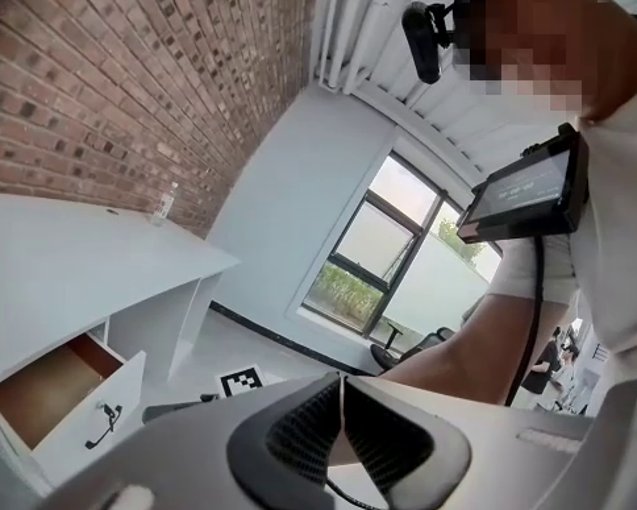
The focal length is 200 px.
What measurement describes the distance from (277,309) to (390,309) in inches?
56.99

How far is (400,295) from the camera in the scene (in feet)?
7.991

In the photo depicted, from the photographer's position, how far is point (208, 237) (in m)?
1.972

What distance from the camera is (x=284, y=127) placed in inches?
77.97

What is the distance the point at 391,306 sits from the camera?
7.971 ft

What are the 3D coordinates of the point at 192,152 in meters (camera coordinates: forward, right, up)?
(1.131, -0.809, 0.669)

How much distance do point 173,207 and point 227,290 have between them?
104.1cm

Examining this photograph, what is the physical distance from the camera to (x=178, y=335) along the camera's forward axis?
0.850m

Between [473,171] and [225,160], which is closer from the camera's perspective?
[225,160]

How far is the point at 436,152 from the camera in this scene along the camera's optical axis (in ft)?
6.770

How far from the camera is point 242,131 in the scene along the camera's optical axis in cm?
152.3

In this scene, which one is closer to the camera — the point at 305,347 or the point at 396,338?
the point at 305,347

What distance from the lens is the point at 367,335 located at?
237.5 cm

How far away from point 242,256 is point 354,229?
1.328 meters

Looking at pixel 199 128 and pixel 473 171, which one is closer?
pixel 199 128

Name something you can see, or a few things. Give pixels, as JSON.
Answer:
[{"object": "open drawer", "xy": [53, 399]}]

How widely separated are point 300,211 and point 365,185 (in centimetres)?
75.0

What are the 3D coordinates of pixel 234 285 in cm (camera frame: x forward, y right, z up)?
(200.4, -87.8, -30.3)
